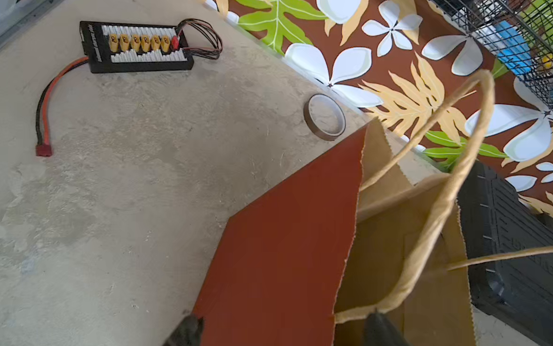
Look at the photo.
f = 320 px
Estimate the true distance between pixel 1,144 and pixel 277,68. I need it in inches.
Approx. 16 inches.
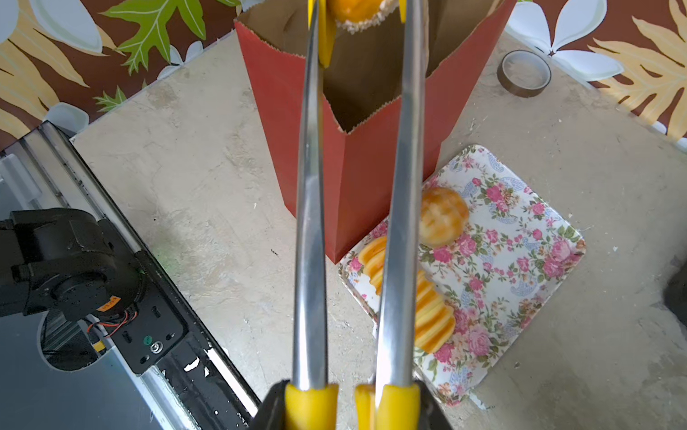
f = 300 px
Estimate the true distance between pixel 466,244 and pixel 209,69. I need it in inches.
Approx. 20 inches.
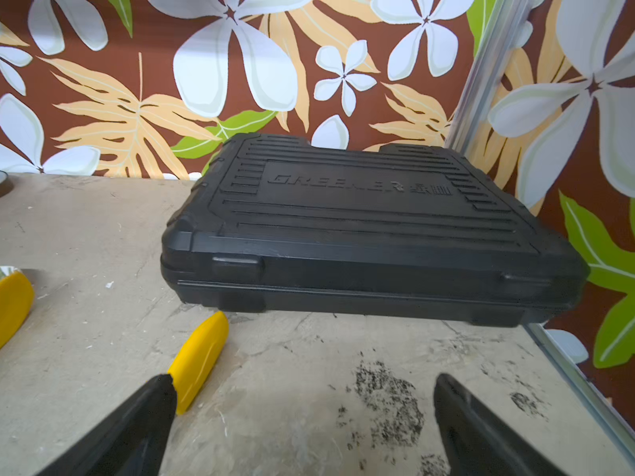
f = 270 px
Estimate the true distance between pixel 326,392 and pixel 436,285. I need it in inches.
Approx. 5 inches.
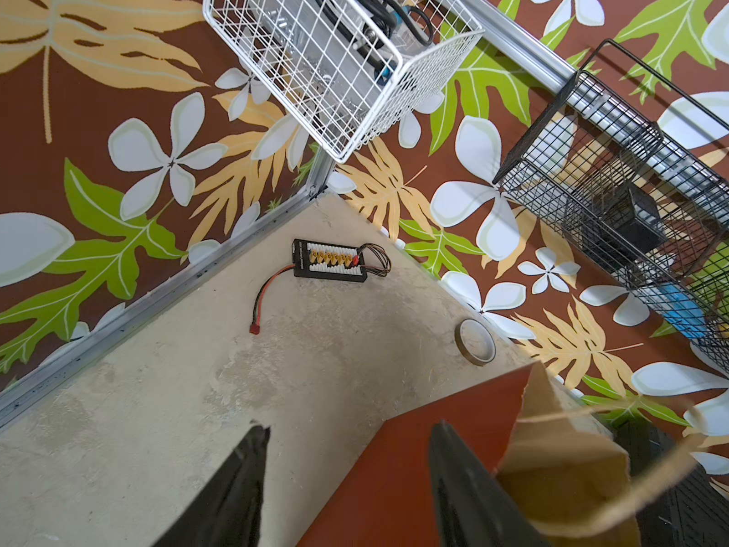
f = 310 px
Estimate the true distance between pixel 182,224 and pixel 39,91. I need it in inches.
Approx. 9 inches.
